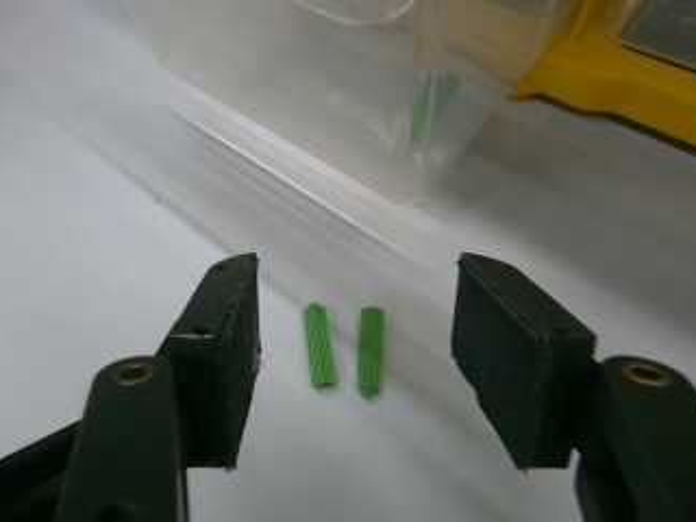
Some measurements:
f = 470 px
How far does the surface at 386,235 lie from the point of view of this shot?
It's 15.8 cm away.

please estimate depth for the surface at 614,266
About 14.8 cm.

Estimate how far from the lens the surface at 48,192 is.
Looks like 17.8 cm.

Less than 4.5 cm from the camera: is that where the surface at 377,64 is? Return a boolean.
false

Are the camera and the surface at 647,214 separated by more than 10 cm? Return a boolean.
true

